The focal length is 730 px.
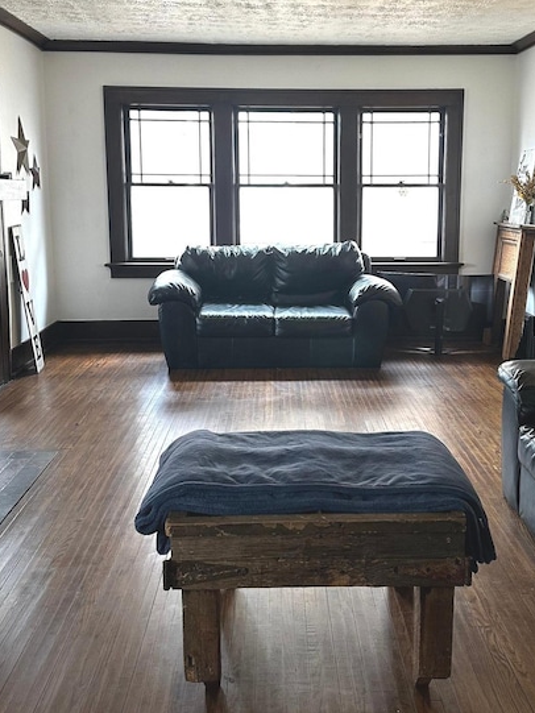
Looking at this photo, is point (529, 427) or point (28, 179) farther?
point (28, 179)

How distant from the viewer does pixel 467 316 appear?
6.69 m

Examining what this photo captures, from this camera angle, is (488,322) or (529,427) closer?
(529,427)

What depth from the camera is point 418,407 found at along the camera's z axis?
4970 millimetres

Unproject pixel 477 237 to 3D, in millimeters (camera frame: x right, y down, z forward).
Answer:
(2063, -1164, 6936)

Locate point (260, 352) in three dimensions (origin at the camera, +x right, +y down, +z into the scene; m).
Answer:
(-0.06, -0.04, 6.03)

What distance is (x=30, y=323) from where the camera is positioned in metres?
5.99

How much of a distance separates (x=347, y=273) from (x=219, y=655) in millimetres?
4647

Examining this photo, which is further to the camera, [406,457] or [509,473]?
[509,473]

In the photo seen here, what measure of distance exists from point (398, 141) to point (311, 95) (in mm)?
963

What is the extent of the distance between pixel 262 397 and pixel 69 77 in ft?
12.0

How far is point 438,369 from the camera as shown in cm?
608

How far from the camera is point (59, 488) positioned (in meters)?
3.73

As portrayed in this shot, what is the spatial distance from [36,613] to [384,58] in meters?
5.71

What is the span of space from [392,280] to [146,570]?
14.8ft

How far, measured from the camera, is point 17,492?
366 cm

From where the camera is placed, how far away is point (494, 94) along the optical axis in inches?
260

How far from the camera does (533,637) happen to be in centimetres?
244

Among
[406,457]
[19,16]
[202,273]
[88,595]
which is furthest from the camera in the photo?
[202,273]

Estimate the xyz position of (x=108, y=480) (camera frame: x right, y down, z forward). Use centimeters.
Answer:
(-80, 62, 383)

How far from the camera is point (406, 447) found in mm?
2388

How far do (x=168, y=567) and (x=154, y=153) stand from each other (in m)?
5.50

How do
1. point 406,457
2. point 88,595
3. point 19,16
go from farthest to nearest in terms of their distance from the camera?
point 19,16, point 88,595, point 406,457
